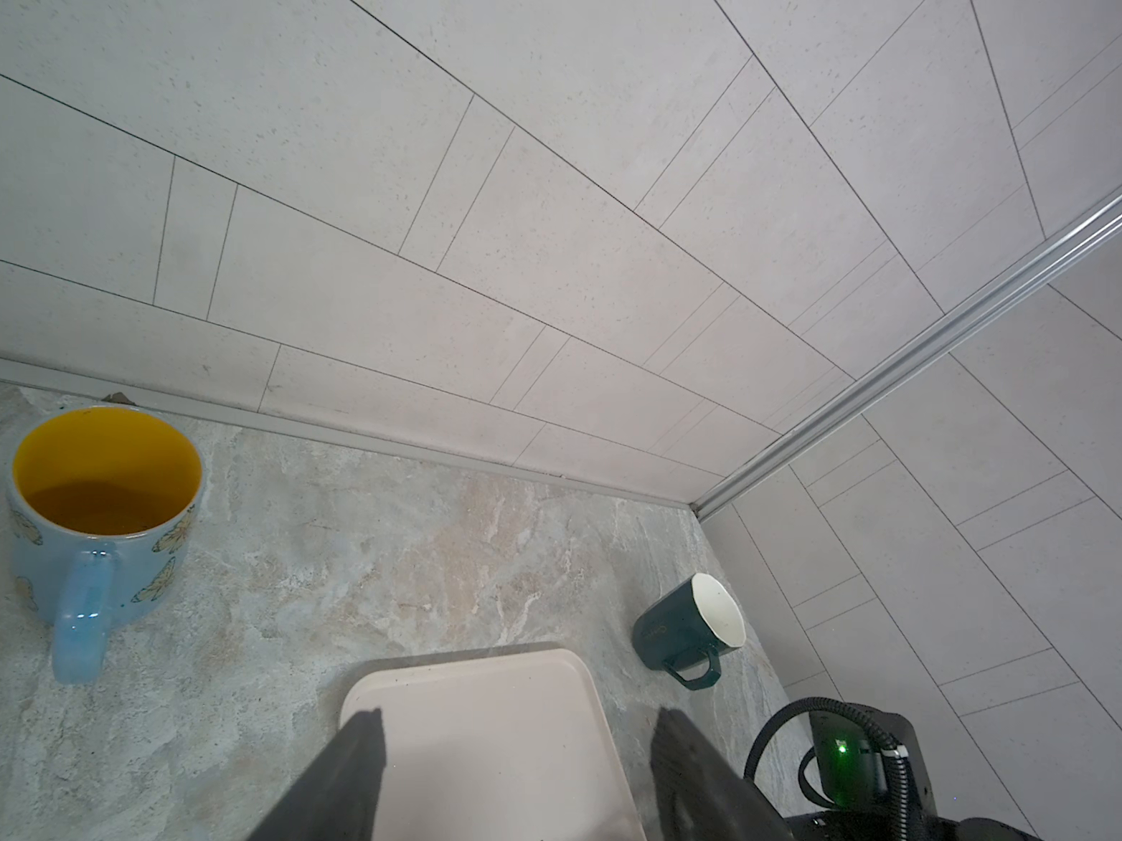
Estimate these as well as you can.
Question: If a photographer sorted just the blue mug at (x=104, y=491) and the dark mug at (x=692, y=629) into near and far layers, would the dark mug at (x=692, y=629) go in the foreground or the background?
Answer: the background

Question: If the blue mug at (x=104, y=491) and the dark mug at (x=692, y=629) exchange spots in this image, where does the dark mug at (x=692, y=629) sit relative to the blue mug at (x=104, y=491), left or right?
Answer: left

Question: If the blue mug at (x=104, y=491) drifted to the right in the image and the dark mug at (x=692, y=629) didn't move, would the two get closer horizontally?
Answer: yes

